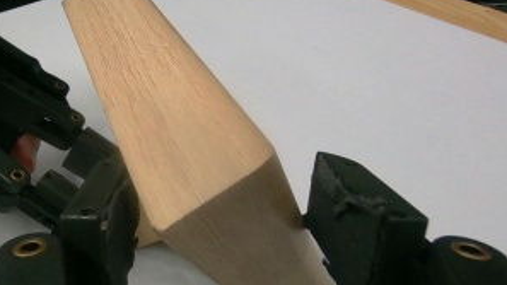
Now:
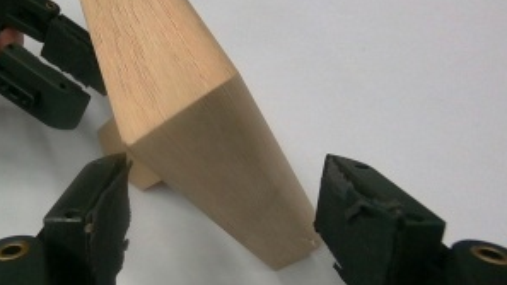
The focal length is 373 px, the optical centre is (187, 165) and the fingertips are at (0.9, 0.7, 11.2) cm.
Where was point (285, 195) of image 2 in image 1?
[306, 263]
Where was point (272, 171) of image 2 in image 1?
[296, 240]
